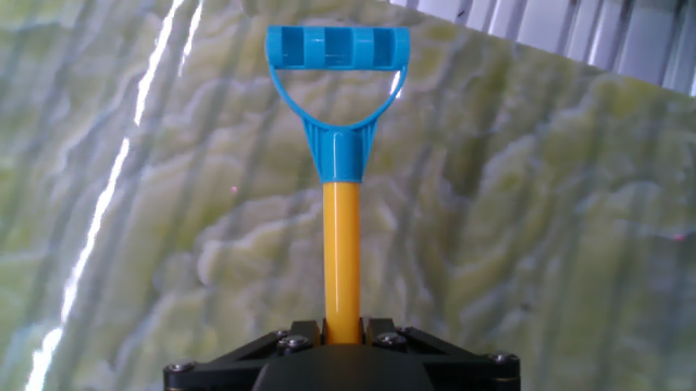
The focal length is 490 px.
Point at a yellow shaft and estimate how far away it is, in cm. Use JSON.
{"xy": [342, 202], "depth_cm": 16.0}
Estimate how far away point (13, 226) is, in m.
0.361
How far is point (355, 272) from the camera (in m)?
0.160
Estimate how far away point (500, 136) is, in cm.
36.7
